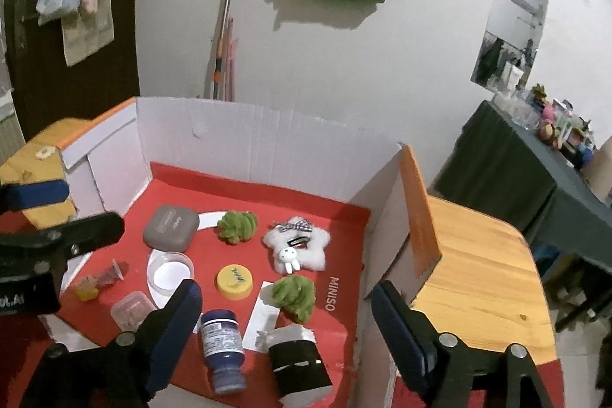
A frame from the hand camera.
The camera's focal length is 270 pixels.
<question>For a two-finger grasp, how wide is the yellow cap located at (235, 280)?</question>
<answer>Approximately 3.1 cm.</answer>
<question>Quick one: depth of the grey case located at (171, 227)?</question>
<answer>Approximately 23.7 cm.</answer>
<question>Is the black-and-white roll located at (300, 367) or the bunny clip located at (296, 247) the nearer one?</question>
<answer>The black-and-white roll.</answer>
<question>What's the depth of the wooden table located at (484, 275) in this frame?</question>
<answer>Approximately 26.0 cm.</answer>
